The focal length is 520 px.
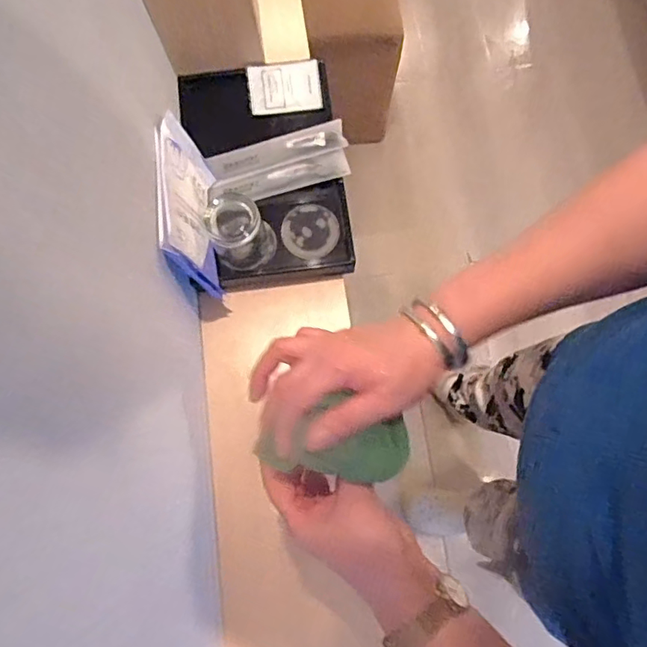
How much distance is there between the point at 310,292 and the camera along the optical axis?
68.8 cm

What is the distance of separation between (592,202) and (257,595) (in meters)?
0.530

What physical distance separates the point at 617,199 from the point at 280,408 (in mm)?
264

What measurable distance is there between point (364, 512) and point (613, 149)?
4.600ft

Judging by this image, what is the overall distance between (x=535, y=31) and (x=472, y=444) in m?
1.103

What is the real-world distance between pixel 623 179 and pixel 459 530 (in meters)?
0.980

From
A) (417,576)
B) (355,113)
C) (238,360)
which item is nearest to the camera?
(417,576)

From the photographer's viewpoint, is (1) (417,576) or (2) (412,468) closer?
(1) (417,576)

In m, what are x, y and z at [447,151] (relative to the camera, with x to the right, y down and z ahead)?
(0.348, -0.482, 1.464)

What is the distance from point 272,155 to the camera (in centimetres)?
70.5

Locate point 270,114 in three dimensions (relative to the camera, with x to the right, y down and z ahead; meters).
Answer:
(-0.073, -0.290, 0.727)

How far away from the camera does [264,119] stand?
72.9cm

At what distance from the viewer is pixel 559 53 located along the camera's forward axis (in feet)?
4.506

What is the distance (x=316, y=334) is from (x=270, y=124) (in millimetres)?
441

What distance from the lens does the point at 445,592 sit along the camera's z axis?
1.110 ft

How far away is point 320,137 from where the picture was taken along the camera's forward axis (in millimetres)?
693

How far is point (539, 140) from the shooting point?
142.3cm

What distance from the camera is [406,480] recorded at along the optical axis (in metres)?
1.141

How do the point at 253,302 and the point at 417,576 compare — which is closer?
the point at 417,576

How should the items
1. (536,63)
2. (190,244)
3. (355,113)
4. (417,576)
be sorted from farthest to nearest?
(536,63) → (355,113) → (190,244) → (417,576)

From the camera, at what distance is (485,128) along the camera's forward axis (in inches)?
56.73

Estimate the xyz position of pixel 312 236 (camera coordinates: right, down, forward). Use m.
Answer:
(-0.014, -0.112, 0.674)

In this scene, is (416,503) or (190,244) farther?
(416,503)
